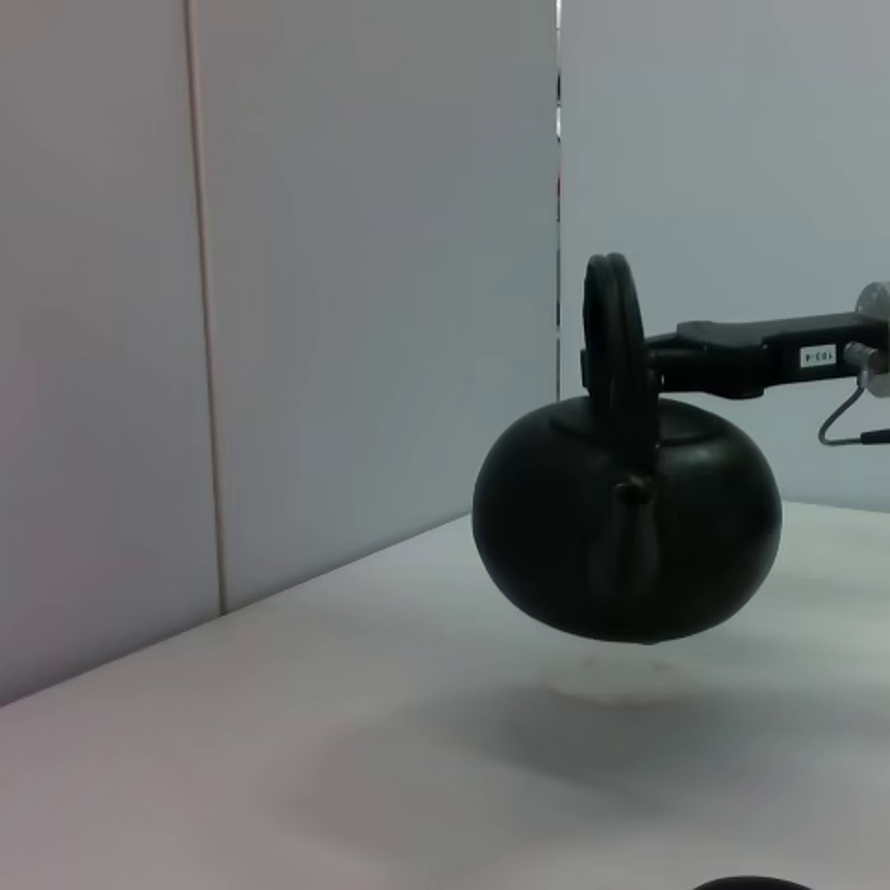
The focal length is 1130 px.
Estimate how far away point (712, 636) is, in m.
0.62
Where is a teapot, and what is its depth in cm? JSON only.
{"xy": [627, 508], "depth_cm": 42.5}
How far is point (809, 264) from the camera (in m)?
0.88
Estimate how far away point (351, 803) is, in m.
0.44
